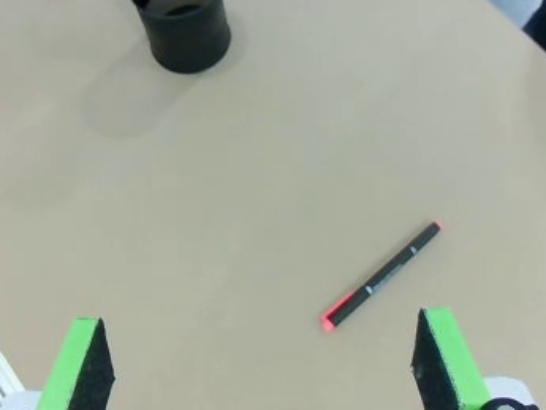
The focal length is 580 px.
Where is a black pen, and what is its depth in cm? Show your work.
Location: (339, 312)
Edges: (323, 326), (437, 225)
Size in pixels = sqrt((437 - 323)^2 + (326 - 225)^2) = 152 px
Actual size: about 13.2 cm
Distance = focal length * actual size / size in pixels = 580 * 13.2 / 152 = 50.4 cm
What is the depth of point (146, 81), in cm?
55.7
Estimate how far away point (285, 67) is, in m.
0.554
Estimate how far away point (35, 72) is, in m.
0.568
